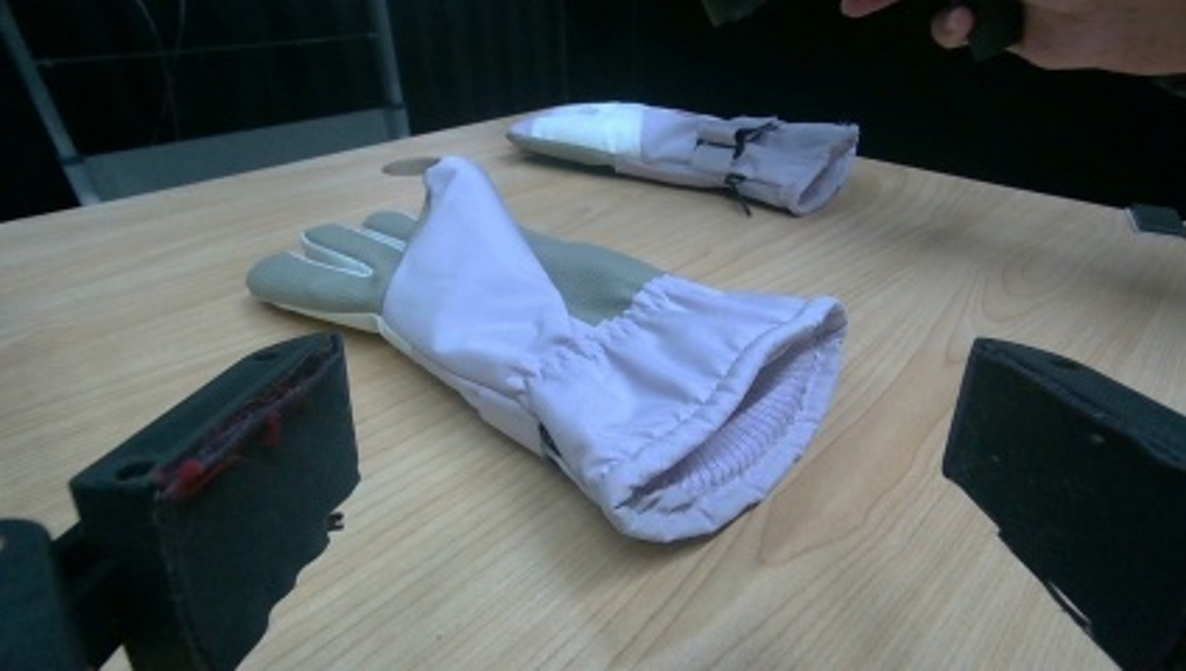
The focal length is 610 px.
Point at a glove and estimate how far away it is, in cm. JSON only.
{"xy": [779, 160], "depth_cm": 36.1}
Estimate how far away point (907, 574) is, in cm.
15.2
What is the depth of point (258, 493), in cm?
6.8
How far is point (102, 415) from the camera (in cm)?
21.3
